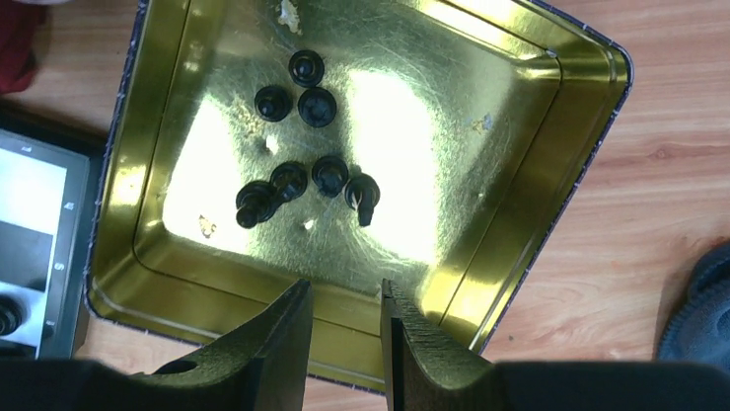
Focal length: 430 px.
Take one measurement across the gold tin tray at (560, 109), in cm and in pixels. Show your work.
Actual span ≈ 17.0 cm
Edges: (113, 120), (557, 219)
Span in the image = √((557 - 113)² + (219 - 120)²) = 455 px
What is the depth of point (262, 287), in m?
0.225
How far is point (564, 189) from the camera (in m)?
0.171
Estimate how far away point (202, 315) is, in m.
0.196
